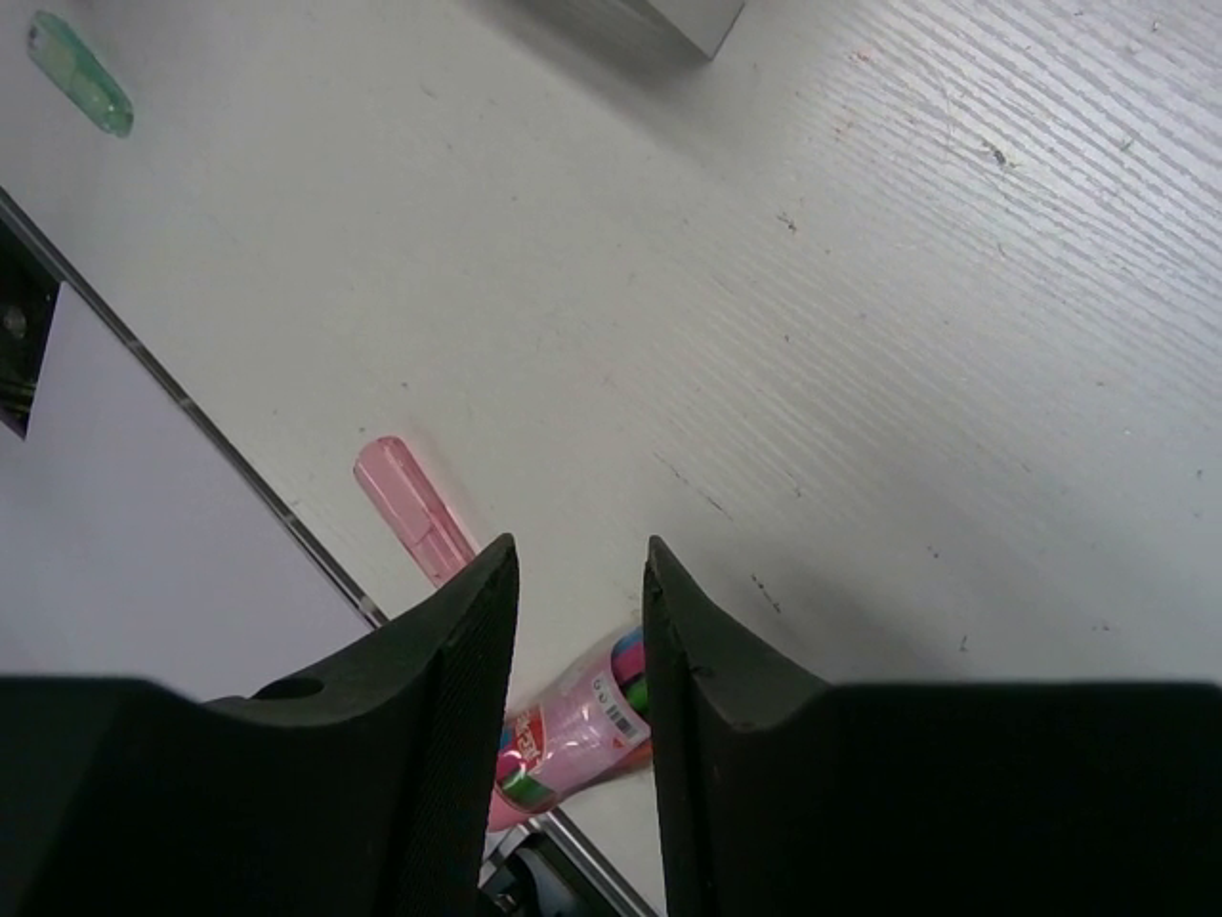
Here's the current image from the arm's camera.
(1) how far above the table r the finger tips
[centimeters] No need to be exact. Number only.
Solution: 13
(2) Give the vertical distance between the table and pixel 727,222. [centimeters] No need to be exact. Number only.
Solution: 0
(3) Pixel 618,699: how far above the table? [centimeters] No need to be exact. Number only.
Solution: 4
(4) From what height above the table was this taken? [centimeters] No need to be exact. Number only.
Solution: 25
